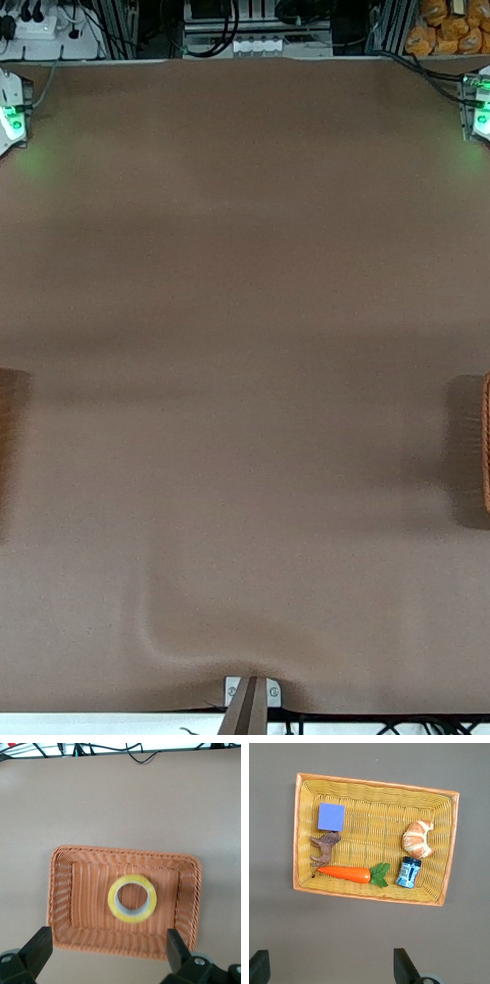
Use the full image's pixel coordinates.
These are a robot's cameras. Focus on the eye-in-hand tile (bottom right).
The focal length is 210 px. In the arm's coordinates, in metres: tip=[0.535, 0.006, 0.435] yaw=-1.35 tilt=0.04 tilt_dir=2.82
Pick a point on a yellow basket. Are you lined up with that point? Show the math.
Yellow basket: pixel (378, 784)
Where the gripper would land: (344, 874)
Gap right in the picture ≈ 0.085 m
Gap up in the picture ≈ 0.218 m
Picture right, in the arm's axes = (cos(yaw), sin(yaw)) = (cos(-1.35), sin(-1.35)) = (0.219, -0.976)
Picture up, in the arm's axes = (-sin(yaw), cos(yaw)) = (0.976, 0.219)
Move = gap right * picture right + gap up * picture up = 0.085 * (0.219, -0.976) + 0.218 * (0.976, 0.219) = (0.231, -0.035) m
Target = tip + move = (0.535, 0.006) + (0.231, -0.035) = (0.766, -0.029) m
Length of the move = sqrt(0.231^2 + (-0.035)^2) = 0.234 m
Lined up (within 0.02 m)? 0.234 >= 0.02, so no
